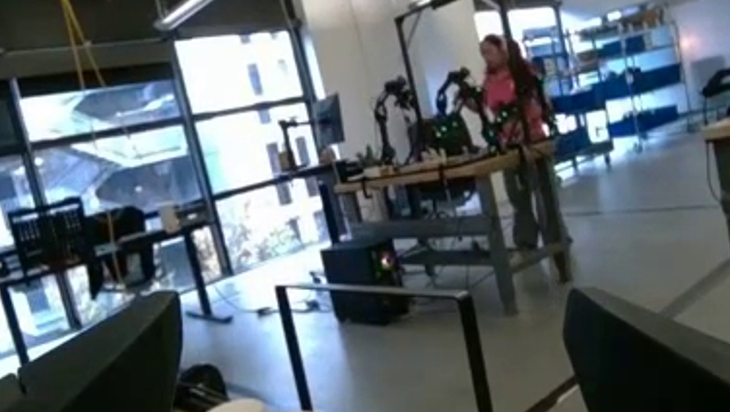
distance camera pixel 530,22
4620mm

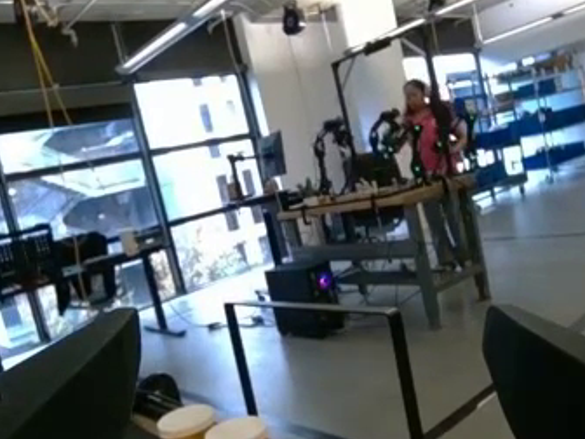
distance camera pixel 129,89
4597mm

